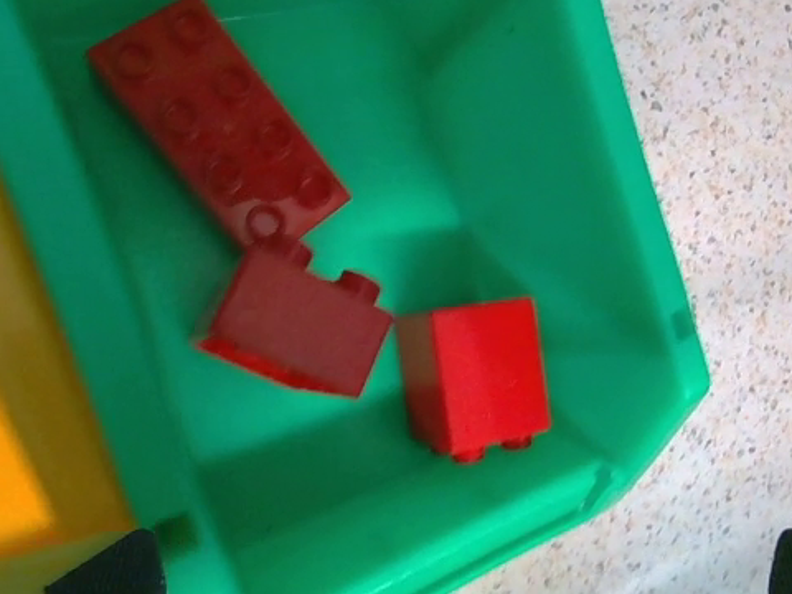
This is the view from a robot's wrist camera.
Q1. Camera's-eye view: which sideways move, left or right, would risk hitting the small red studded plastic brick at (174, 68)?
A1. left

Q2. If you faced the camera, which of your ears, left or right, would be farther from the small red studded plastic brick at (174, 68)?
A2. left

